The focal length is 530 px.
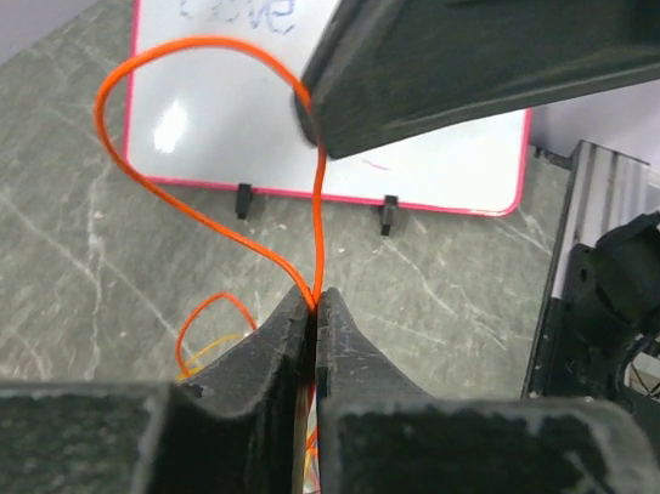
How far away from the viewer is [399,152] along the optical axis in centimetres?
54.3

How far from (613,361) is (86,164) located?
57.6 centimetres

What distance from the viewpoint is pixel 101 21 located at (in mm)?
728

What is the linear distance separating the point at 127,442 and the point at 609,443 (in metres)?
0.030

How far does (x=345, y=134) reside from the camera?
102 mm

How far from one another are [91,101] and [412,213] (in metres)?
0.409

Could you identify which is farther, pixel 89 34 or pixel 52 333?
pixel 89 34

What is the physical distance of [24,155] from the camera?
0.573m

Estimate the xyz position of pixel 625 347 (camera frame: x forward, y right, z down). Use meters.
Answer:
(0.473, 0.270, 0.092)

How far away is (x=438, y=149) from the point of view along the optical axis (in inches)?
21.35

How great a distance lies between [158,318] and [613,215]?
52.8cm

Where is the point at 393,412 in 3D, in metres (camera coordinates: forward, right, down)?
(0.034, 0.004, 0.011)

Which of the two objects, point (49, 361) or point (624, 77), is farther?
point (49, 361)

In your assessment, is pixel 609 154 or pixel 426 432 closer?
pixel 426 432

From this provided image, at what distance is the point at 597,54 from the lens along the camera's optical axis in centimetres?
10.7

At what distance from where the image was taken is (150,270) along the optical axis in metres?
0.511

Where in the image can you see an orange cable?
(317,221)

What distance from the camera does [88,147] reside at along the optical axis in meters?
0.591
